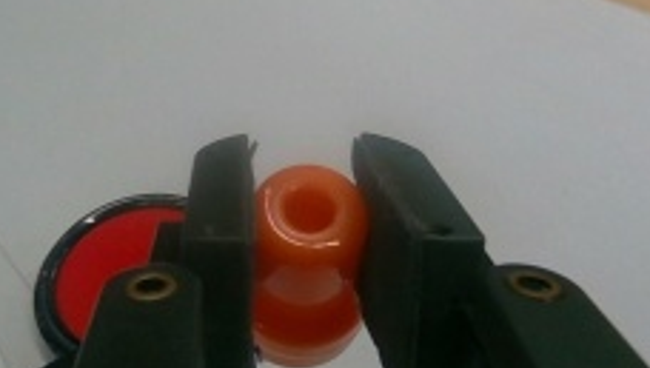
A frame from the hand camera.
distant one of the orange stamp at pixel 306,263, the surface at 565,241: the surface at 565,241
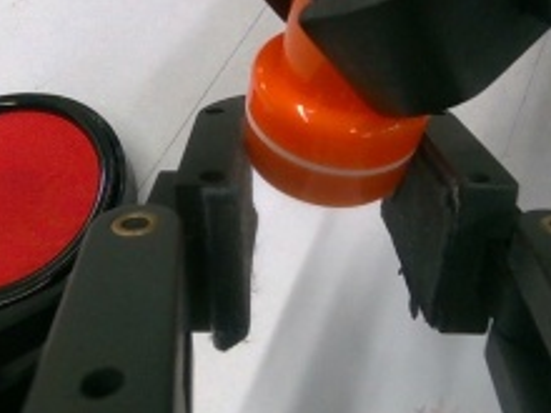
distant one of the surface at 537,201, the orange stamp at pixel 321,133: the surface at 537,201
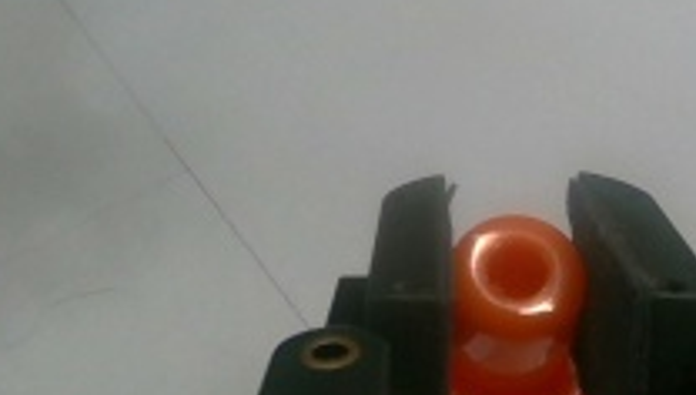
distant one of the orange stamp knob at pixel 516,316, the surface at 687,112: the surface at 687,112
